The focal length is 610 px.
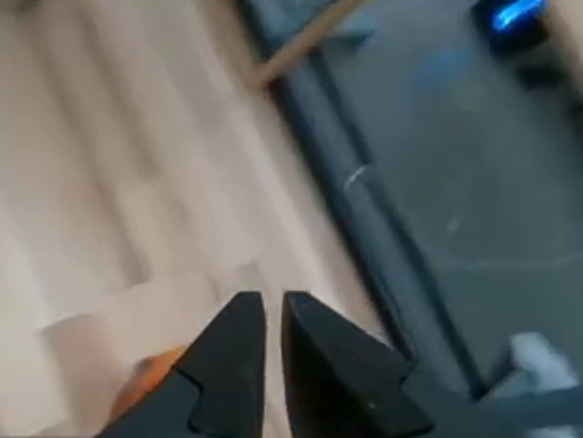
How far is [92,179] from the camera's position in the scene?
39.8 cm

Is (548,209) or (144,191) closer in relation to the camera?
(144,191)

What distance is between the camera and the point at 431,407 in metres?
0.07

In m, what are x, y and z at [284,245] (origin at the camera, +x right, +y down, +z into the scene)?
(-0.008, 0.021, 0.493)

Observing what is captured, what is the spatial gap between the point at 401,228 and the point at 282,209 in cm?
138.8

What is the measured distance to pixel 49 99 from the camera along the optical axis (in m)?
0.40

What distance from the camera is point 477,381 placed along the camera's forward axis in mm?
1832

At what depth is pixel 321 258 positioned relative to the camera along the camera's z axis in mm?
515

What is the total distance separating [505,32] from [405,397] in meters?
2.77

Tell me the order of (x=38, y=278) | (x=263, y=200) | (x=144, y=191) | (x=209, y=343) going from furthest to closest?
(x=263, y=200)
(x=144, y=191)
(x=38, y=278)
(x=209, y=343)

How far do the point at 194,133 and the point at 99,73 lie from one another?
0.281 feet

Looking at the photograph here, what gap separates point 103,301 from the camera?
14.71 inches

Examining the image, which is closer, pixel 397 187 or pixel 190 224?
pixel 190 224

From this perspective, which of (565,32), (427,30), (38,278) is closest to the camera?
(38,278)

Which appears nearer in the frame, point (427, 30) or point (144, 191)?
point (144, 191)

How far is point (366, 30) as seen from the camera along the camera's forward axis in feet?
6.69

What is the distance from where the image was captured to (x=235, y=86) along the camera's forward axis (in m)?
0.52

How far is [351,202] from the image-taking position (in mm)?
541

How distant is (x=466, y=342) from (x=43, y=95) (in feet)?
5.51

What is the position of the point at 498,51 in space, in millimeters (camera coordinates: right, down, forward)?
(877, -722, 2709)

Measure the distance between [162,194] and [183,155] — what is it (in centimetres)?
4.1

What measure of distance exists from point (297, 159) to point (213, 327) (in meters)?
0.46

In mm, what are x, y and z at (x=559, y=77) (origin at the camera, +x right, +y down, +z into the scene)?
(1259, -673, 3020)
